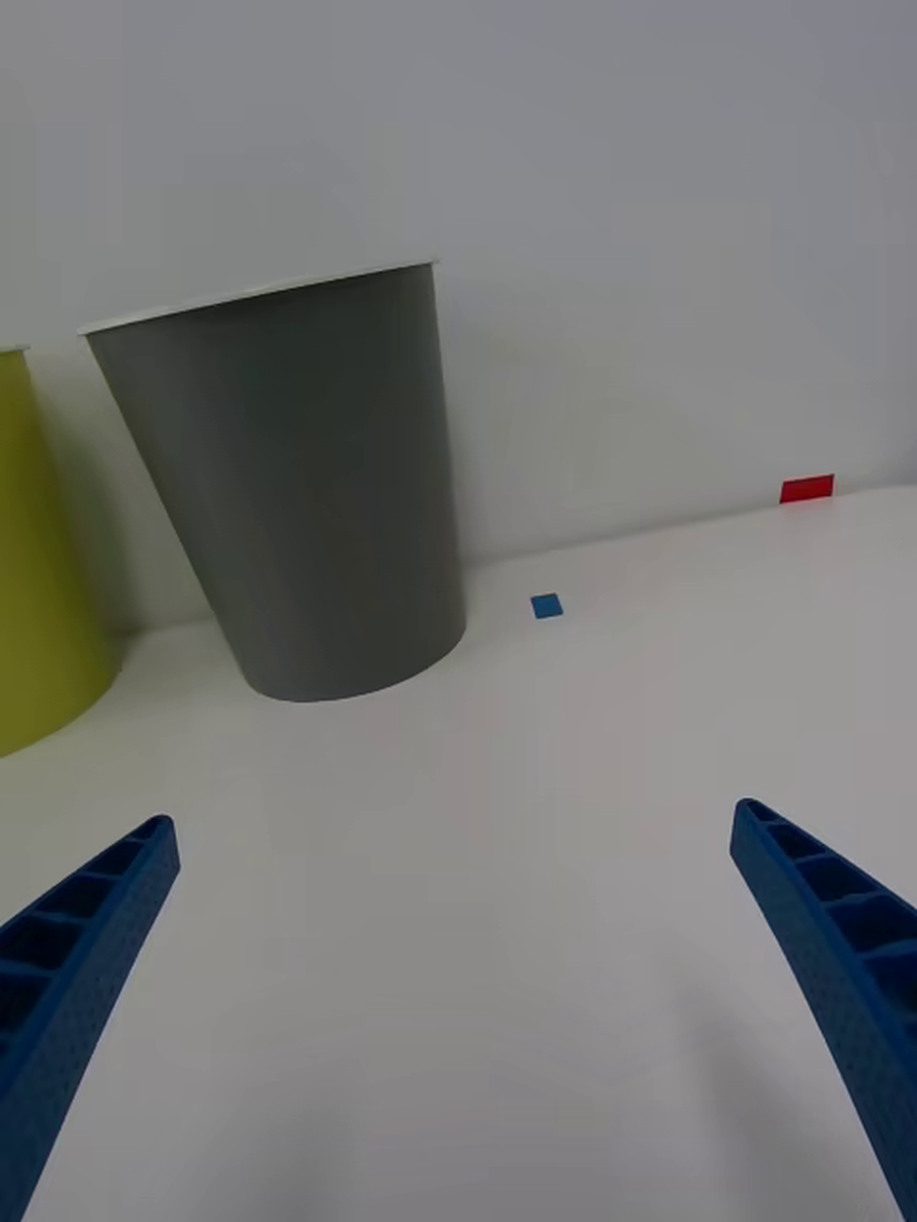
Q: narrower than 10 centimeters, the gray bin at <310, 478>? Reply YES or NO.
A: NO
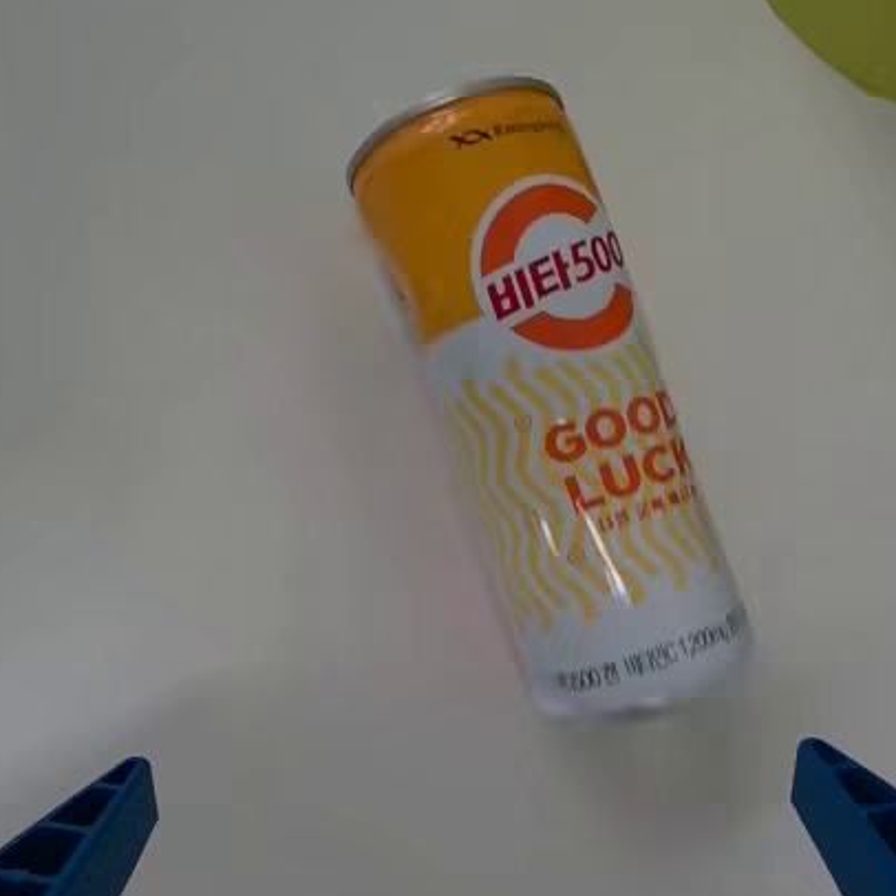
Q: narrower than 8 centimeters, the can at <594, 532>? Reply YES or NO.
A: YES
